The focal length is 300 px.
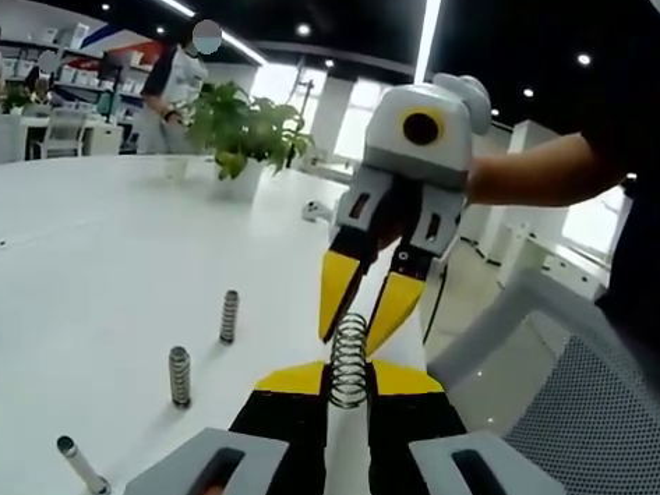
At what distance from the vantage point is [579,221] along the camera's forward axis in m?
3.249

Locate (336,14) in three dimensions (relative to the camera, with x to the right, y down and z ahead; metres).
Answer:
(0.024, -3.268, 3.218)

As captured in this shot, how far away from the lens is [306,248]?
1.968 feet

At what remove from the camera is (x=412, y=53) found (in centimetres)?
379.6

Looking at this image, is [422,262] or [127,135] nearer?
[422,262]

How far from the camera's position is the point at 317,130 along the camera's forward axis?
5242 millimetres

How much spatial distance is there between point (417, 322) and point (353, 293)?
0.289m

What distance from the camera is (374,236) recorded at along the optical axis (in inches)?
7.39

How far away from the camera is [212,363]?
0.243 m

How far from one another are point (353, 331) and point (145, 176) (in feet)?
3.073

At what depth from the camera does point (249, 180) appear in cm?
81.2

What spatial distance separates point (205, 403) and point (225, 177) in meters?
0.673

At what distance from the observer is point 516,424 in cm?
19.5

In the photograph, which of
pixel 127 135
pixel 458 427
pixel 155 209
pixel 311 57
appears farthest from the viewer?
pixel 311 57

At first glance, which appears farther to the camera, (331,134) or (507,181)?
(331,134)

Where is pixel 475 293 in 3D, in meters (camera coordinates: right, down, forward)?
(1.626, 0.545, 3.030)

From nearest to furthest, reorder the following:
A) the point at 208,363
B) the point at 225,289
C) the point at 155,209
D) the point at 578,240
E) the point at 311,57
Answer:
the point at 208,363, the point at 225,289, the point at 155,209, the point at 578,240, the point at 311,57

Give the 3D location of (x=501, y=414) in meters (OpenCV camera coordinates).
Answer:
(0.161, 0.167, 0.217)

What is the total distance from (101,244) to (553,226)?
498.8cm

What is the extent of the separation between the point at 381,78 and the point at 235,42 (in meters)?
2.856

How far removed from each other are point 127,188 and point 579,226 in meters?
4.977

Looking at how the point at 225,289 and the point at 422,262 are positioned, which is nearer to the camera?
the point at 422,262

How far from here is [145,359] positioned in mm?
213
